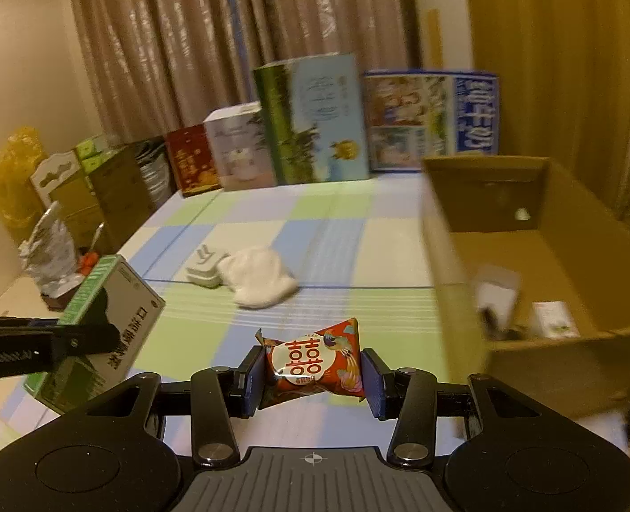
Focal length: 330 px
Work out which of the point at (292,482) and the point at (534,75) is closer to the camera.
The point at (292,482)
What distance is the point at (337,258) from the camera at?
49.2 cm
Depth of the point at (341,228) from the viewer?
55.6 cm
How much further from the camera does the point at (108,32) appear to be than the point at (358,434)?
103.9 cm
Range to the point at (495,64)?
57.5 cm
